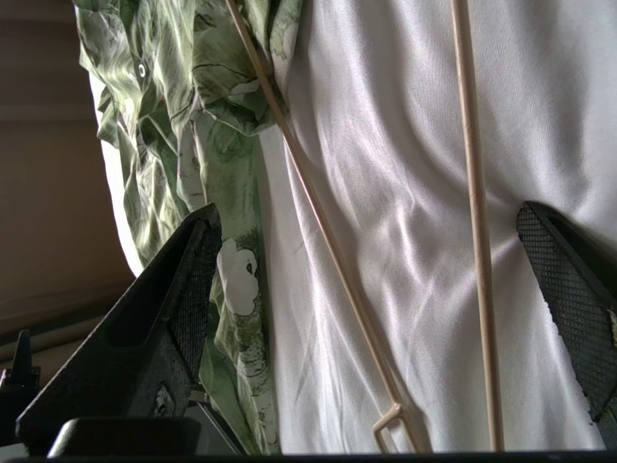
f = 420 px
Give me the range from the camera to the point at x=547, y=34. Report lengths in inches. 3.3
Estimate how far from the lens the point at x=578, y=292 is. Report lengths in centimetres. 7.7
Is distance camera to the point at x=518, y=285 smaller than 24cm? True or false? True.
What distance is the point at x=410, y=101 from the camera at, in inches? 4.8
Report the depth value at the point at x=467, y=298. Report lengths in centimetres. 11.7
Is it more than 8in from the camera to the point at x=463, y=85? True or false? False.
